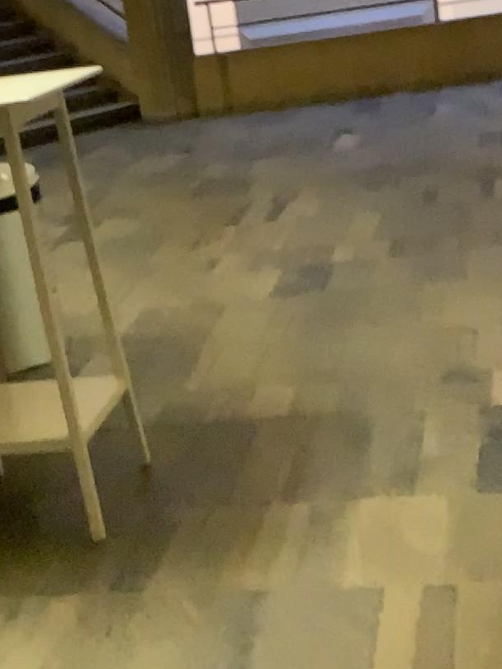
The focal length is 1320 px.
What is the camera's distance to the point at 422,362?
4.41 metres

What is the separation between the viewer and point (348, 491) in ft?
11.7

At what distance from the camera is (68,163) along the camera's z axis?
3.72m

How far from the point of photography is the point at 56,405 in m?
3.65

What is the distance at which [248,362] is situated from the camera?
183 inches

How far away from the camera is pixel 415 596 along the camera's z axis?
9.76ft

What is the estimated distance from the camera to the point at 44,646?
118 inches
